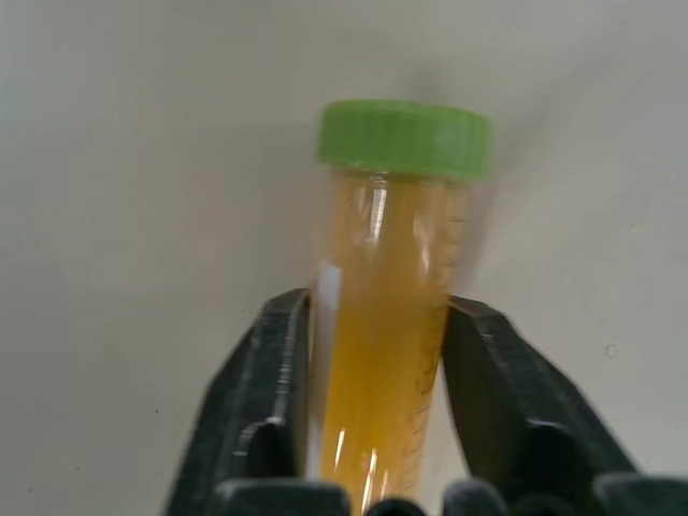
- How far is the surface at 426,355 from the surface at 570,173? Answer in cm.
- 6cm
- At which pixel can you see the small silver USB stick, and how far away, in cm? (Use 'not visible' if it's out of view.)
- not visible
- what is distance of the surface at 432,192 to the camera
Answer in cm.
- 8cm
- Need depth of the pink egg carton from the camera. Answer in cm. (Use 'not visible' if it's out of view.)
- not visible
